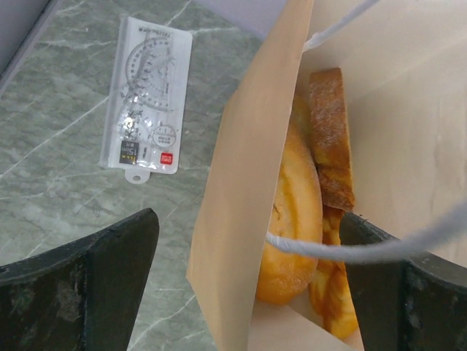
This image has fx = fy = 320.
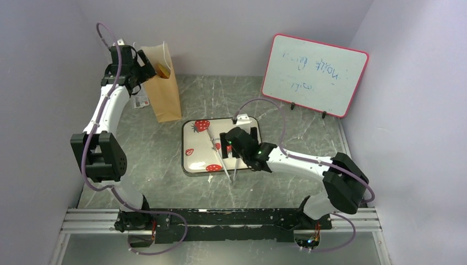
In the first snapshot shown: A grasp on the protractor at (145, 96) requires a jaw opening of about 3.2 inches.
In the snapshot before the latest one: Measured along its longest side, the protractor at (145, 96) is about 7.4 inches.
